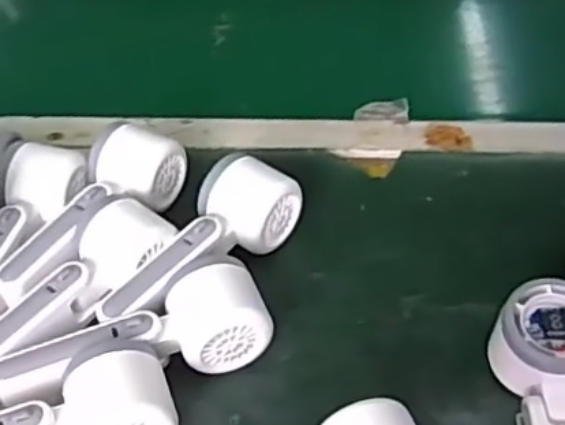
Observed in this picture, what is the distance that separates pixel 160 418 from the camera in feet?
1.38

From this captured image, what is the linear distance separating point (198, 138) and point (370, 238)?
0.17 meters

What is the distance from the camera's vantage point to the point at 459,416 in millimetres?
456

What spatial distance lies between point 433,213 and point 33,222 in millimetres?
293

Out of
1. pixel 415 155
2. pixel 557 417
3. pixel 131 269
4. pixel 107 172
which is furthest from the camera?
pixel 415 155

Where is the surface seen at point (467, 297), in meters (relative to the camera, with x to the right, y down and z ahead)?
(0.125, 0.058, 0.525)

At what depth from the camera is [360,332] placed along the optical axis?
1.666 ft

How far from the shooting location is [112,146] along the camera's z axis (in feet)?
1.83

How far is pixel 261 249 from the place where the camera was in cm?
53.5

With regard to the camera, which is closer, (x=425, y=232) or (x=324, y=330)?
(x=324, y=330)

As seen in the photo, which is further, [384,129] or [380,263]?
[384,129]

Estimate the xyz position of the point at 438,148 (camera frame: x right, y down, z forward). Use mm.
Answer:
(125, -50, 628)

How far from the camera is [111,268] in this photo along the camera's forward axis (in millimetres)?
500

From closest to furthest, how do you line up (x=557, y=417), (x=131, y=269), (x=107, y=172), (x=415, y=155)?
(x=557, y=417) < (x=131, y=269) < (x=107, y=172) < (x=415, y=155)

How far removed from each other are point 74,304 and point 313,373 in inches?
6.32

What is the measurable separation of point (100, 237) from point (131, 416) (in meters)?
0.14

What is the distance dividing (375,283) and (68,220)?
0.22 meters

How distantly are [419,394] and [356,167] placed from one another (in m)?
0.21

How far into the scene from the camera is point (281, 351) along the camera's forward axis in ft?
1.62

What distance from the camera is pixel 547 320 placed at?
45.0cm

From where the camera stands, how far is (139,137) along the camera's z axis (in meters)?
0.56

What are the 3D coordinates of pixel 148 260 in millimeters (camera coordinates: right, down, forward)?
(-88, 31, 498)
